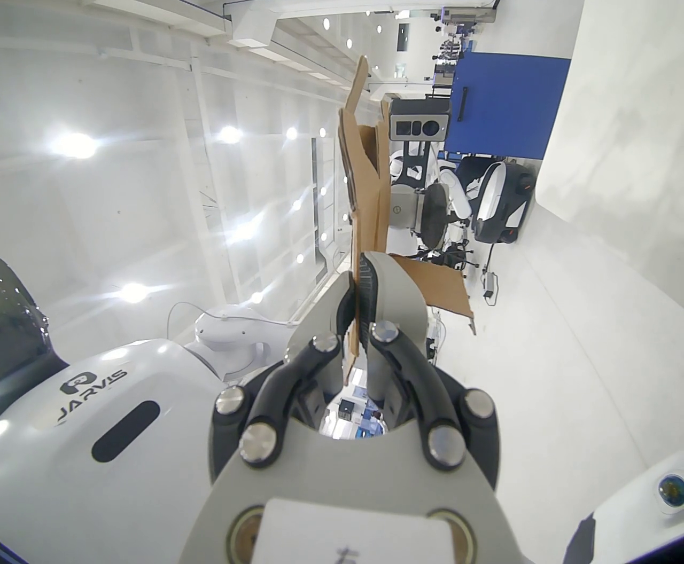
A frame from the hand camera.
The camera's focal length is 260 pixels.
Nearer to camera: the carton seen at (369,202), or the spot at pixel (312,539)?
the spot at pixel (312,539)
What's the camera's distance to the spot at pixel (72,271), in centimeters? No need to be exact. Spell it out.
two hundred seventy-four centimetres
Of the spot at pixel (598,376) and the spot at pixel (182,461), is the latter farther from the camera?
no
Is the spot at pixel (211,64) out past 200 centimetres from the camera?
yes
